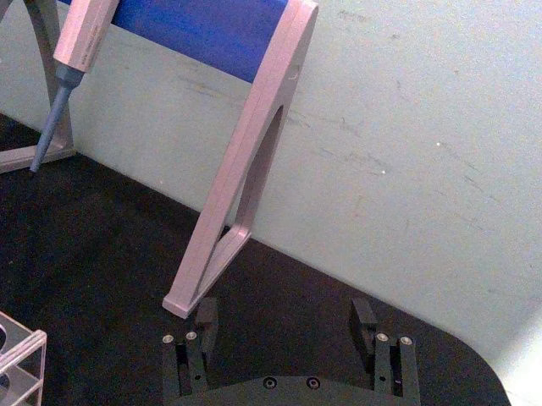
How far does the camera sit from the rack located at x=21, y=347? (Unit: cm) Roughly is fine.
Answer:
approx. 16 centimetres
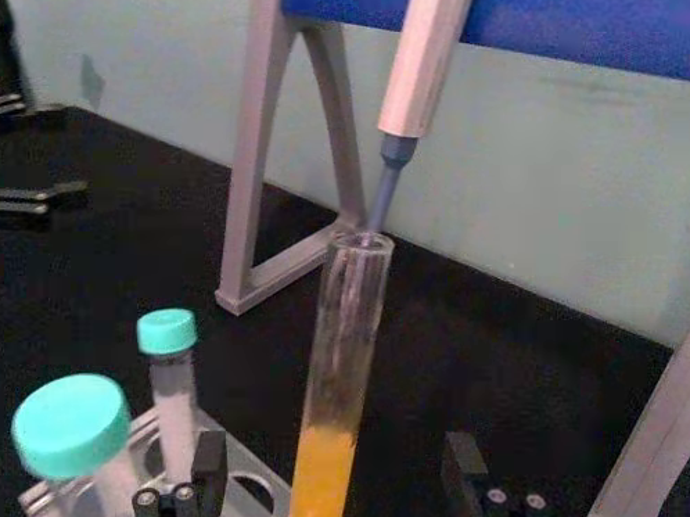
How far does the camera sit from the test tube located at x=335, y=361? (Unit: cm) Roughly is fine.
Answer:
approx. 16 centimetres
